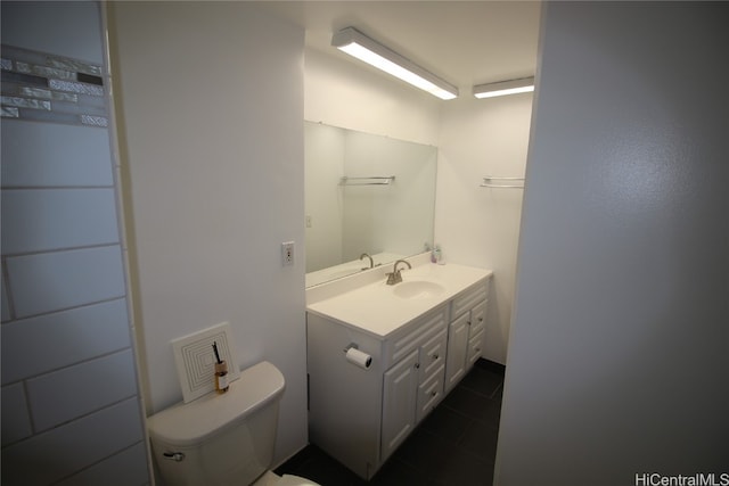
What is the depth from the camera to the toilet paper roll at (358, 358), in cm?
149.6
